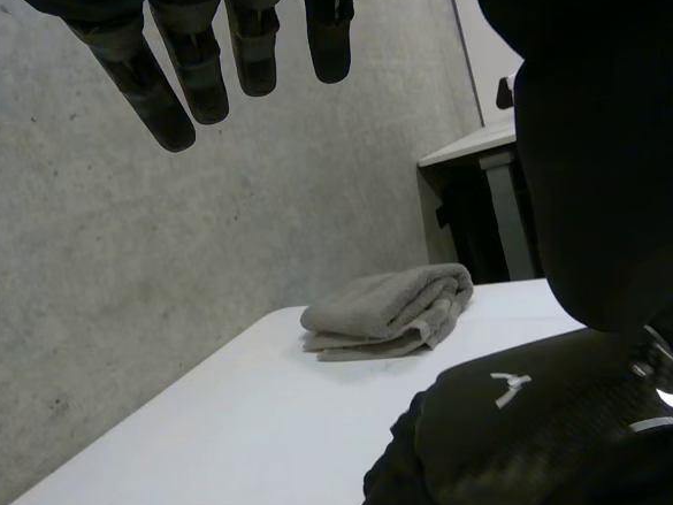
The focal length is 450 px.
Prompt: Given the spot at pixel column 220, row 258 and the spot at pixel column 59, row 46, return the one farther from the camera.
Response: The spot at pixel column 220, row 258

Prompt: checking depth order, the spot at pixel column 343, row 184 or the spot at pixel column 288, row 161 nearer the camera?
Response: The spot at pixel column 288, row 161

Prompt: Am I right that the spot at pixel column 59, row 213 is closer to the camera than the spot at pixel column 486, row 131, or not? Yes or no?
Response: Yes

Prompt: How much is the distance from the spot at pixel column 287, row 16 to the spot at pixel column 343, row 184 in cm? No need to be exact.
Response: About 44 cm

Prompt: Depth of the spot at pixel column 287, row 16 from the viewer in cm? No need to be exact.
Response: About 112 cm

